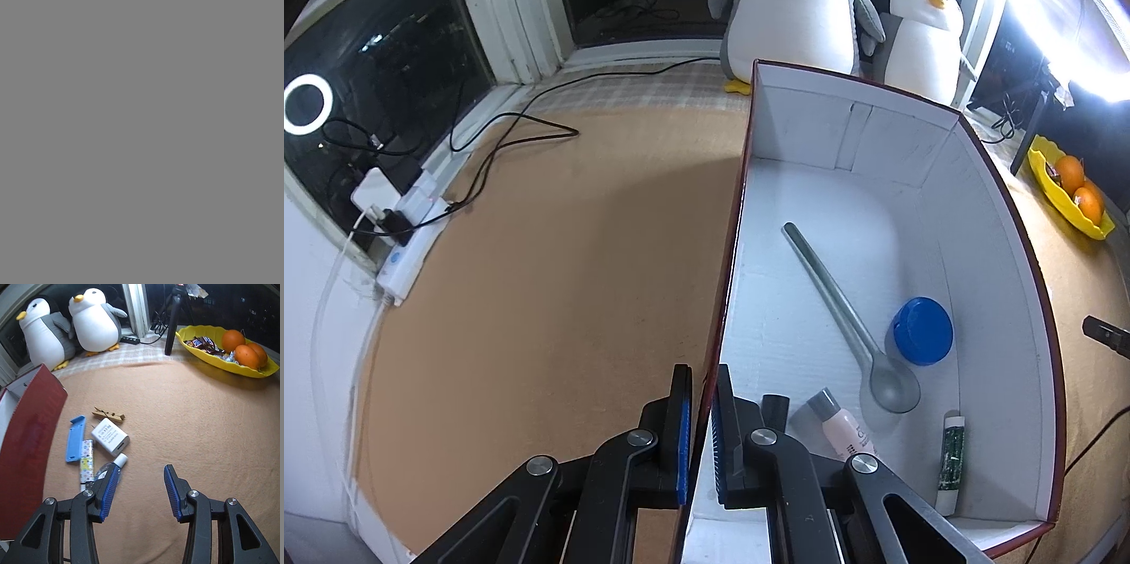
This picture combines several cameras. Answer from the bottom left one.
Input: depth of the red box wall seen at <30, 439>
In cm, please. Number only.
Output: 16.1
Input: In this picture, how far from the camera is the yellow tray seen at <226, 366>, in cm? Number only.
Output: 20.4
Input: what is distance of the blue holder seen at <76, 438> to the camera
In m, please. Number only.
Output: 0.200
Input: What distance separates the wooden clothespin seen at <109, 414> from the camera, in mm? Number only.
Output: 211
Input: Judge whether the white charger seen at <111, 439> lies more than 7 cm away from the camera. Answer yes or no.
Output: Yes
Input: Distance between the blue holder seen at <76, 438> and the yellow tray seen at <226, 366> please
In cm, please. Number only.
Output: 30.7
